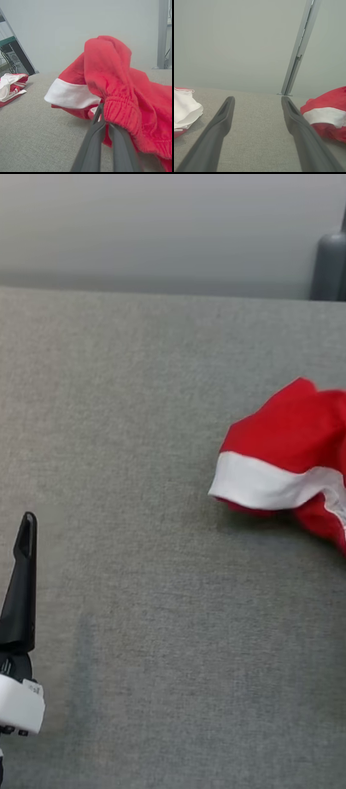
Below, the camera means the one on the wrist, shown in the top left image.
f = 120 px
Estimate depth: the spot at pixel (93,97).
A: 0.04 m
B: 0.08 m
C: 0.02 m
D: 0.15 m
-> D
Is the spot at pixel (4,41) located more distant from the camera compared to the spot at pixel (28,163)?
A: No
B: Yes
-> B
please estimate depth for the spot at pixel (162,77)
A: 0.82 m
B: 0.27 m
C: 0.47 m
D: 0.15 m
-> B
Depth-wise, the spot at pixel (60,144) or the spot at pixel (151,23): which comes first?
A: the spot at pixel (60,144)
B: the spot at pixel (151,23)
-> A
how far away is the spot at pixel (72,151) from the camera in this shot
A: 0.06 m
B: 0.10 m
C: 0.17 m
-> C
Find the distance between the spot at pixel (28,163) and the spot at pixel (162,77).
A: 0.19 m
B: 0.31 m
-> B
